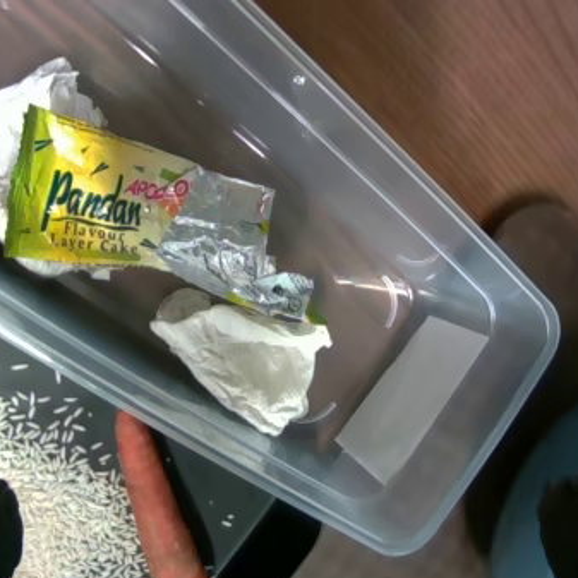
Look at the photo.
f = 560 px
The distance separating the white tissue at (x=247, y=352) from the fingertips is 16.8 cm.
